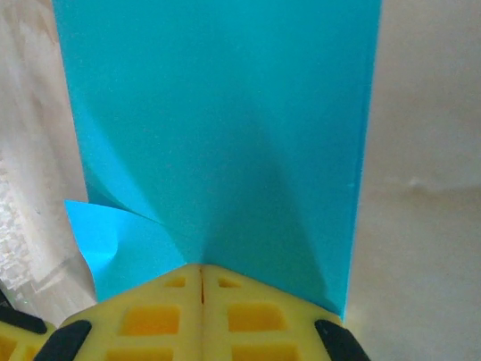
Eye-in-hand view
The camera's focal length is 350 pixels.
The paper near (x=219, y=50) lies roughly 60 mm from the fingertips.
